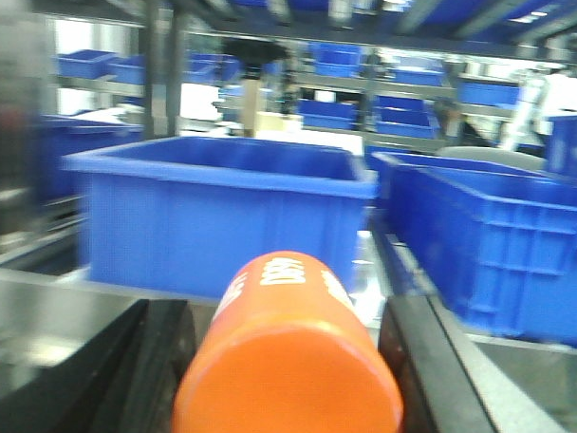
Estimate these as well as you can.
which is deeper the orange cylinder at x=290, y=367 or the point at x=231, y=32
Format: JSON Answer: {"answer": "point at x=231, y=32"}
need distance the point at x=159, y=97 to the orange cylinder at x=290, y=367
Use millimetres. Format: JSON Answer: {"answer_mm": 1188}
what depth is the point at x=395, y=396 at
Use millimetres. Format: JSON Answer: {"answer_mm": 86}
